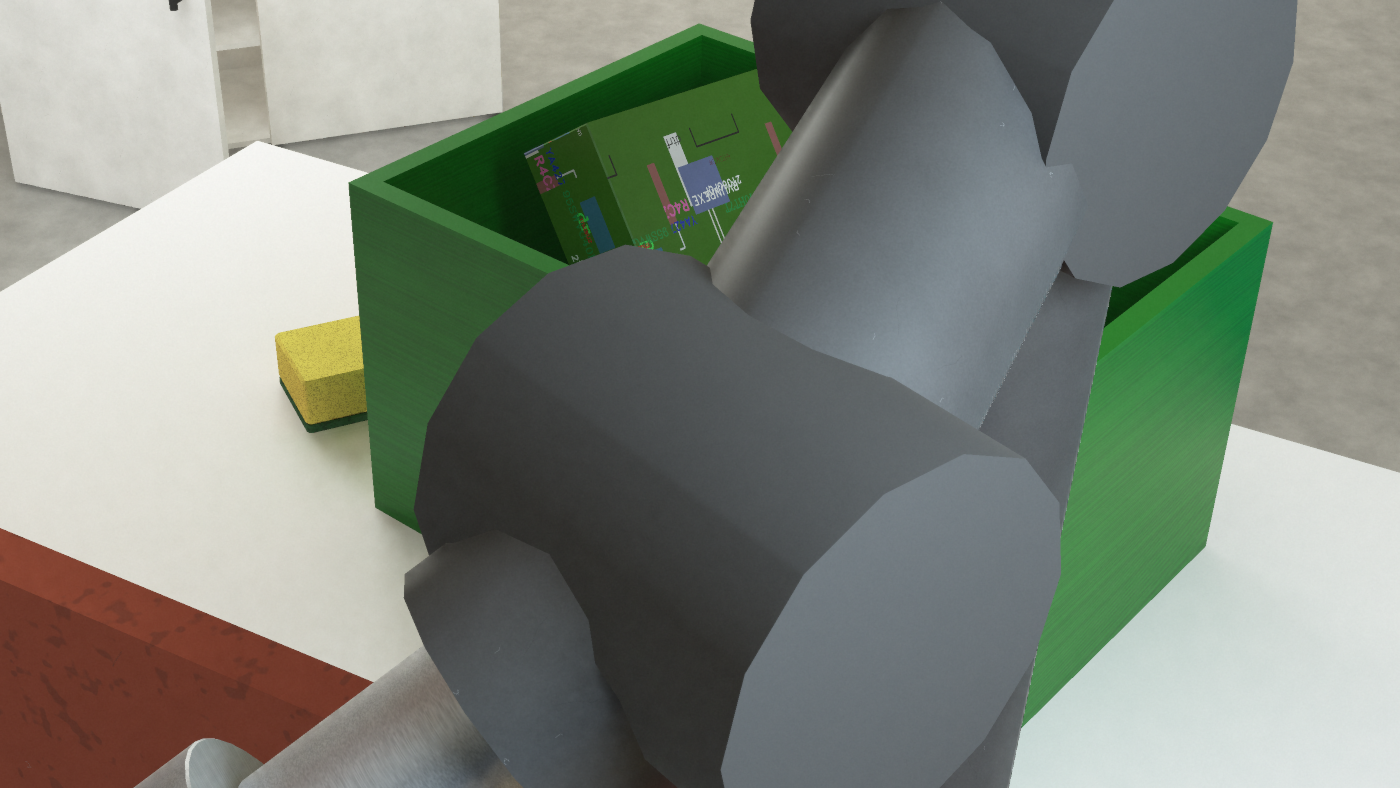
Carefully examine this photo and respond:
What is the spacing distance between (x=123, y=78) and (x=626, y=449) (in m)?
2.502

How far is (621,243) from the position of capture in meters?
1.068

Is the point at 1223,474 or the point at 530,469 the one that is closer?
the point at 530,469

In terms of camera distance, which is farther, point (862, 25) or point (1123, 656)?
point (1123, 656)

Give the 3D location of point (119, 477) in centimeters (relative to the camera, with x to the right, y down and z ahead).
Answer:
(-35.7, 5.1, 121.1)

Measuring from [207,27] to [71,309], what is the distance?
4.563ft

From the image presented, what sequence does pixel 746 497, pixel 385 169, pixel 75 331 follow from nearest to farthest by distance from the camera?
pixel 746 497, pixel 385 169, pixel 75 331

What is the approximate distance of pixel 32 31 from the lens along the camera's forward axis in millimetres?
2787

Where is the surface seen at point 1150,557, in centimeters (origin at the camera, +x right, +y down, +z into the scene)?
(25.3, 9.2, 110.5)

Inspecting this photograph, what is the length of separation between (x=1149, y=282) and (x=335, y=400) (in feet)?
1.669

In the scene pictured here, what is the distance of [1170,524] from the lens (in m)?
1.111

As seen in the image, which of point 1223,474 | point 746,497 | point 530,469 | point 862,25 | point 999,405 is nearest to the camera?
point 746,497

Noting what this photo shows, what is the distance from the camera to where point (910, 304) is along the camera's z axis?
483 millimetres

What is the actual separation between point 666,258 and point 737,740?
14.0 centimetres

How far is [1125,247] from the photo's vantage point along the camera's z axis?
1.856 ft

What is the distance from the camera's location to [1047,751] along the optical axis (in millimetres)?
1028

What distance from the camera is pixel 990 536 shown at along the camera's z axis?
451 millimetres

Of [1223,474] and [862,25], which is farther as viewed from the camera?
[1223,474]

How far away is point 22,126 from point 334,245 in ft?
5.329

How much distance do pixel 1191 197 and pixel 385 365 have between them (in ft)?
2.078

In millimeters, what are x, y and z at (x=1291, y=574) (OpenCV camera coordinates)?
(348, 106, 1158)

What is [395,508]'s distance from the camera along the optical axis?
1.177 metres

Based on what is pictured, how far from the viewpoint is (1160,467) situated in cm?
106.2
